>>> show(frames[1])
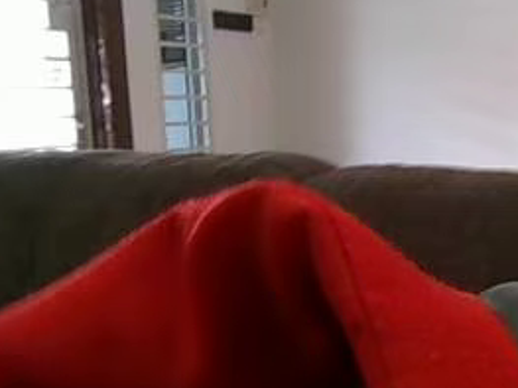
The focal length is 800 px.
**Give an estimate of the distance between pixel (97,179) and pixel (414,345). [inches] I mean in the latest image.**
32.9 inches

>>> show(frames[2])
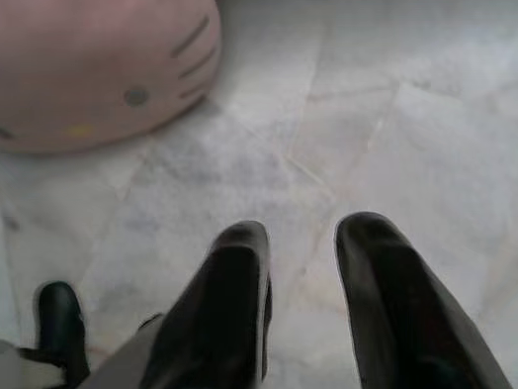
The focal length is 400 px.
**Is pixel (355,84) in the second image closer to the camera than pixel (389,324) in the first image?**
No

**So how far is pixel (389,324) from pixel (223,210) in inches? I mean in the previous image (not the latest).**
0.9 inches

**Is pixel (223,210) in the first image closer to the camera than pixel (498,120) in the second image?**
Yes

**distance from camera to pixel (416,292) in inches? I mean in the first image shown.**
2.5 inches

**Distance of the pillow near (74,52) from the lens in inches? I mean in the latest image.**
17.2 inches

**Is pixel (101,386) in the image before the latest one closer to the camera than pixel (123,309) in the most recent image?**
Yes

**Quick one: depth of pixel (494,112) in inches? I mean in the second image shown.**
24.7 inches

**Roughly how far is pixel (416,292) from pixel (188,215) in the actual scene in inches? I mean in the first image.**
1.0 inches

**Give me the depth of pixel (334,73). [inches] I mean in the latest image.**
25.5 inches

